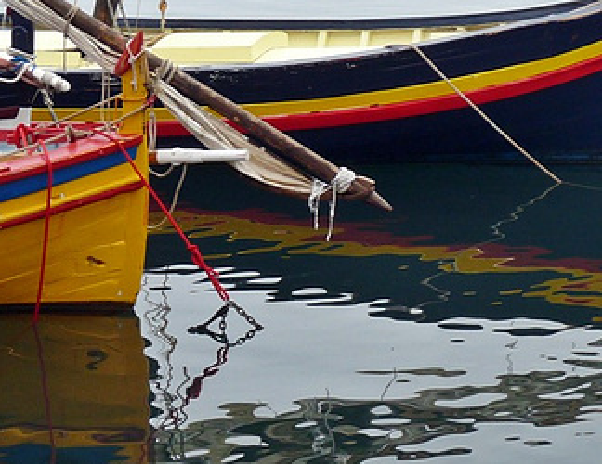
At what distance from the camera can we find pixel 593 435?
1032cm

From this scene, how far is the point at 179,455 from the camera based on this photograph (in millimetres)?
9948

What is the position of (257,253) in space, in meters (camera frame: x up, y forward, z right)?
(-0.19, 13.88, -0.38)

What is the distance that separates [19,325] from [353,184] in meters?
2.75

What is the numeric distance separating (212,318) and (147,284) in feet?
3.19

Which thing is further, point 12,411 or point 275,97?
point 275,97

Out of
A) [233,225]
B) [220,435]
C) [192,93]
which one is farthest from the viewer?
[233,225]

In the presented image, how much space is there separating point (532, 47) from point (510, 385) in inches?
207

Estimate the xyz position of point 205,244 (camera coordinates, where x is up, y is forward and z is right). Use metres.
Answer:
(-0.11, 14.12, -0.85)

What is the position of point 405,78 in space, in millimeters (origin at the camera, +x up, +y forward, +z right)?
(1480, 15489, 1011)

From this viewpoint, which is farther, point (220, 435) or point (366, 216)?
point (366, 216)

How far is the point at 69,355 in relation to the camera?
11418 millimetres

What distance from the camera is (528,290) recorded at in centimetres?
1307

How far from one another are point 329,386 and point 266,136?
217 cm

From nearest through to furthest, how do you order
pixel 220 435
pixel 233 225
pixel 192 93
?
pixel 220 435 < pixel 192 93 < pixel 233 225

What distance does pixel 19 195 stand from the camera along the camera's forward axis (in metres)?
11.3

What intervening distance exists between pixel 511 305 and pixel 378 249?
167cm

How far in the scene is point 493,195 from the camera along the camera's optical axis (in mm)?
15458

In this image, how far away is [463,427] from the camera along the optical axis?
34.0 ft

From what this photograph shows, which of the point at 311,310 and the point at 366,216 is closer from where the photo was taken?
the point at 311,310

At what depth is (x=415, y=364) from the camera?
1146 cm

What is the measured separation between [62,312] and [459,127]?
17.6ft

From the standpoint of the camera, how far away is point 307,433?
10.2 meters
